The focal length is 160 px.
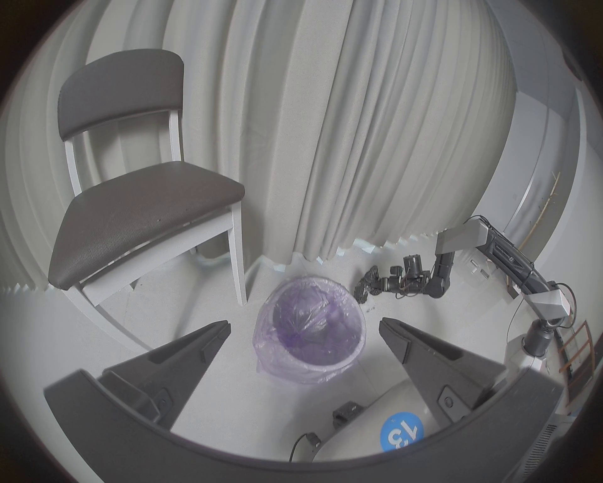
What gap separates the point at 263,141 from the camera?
425 mm

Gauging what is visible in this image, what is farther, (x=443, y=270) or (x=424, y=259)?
(x=424, y=259)

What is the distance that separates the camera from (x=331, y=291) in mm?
424

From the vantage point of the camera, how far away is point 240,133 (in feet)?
1.10

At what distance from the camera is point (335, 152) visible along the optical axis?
1.637 feet

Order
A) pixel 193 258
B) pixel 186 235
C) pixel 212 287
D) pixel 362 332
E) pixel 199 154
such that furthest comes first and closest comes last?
pixel 193 258
pixel 212 287
pixel 199 154
pixel 362 332
pixel 186 235

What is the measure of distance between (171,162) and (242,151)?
252 mm

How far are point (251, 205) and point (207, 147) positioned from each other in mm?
231

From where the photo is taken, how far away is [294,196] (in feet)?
1.79

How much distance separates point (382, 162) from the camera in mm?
630

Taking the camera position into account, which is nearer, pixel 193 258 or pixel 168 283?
pixel 168 283

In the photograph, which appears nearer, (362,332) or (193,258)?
(362,332)

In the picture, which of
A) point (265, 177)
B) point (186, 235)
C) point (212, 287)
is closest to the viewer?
point (186, 235)

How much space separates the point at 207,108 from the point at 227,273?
23.89 inches

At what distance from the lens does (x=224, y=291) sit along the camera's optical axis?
59.5 cm

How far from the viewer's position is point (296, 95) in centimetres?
36.7

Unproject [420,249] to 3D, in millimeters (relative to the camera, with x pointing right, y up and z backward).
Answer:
(1023, -54, -1198)

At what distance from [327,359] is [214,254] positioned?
24.08 inches

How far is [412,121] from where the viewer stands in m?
0.56

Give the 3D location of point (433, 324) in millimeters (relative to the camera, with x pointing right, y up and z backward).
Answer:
(672, -417, -626)

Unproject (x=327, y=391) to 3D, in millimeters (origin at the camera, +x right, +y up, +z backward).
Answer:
(83, -458, -388)

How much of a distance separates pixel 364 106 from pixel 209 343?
24.82 inches

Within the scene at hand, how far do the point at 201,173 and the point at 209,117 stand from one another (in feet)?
0.64
